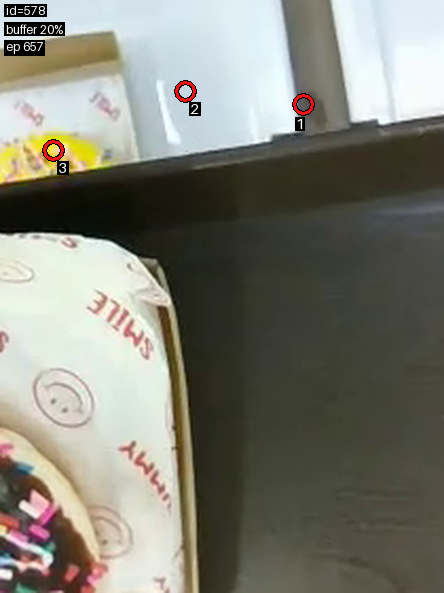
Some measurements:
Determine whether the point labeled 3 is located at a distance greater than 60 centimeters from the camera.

No.

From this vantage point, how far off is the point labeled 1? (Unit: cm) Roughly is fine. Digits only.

38

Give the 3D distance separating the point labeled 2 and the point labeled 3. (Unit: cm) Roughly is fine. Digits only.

7

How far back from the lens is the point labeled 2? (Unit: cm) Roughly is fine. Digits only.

38

